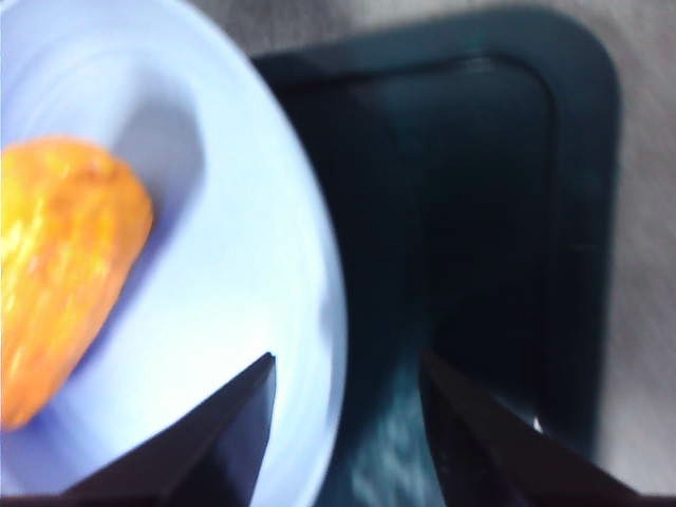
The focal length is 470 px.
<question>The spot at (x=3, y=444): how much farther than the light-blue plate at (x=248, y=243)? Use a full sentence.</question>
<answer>With the light-blue plate at (x=248, y=243) set to zero depth, the spot at (x=3, y=444) sits at 5.1 cm.</answer>
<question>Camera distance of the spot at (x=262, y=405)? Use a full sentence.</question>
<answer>Along the camera's viewing axis, the spot at (x=262, y=405) is 10.6 cm out.</answer>
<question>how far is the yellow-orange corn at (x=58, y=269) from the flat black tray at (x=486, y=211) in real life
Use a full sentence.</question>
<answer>The estimated distance from the yellow-orange corn at (x=58, y=269) to the flat black tray at (x=486, y=211) is 12.2 cm.</answer>
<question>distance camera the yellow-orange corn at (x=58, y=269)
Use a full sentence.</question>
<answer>The camera is separated from the yellow-orange corn at (x=58, y=269) by 14.0 cm.</answer>
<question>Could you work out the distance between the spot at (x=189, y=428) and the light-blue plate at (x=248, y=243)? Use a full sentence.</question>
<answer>Measured in 3D, the distance from the spot at (x=189, y=428) to the light-blue plate at (x=248, y=243) is 7.8 cm.</answer>
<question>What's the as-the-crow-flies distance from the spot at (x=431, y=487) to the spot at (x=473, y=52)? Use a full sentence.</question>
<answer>Measured point to point, the spot at (x=431, y=487) and the spot at (x=473, y=52) are 11.8 cm apart.</answer>
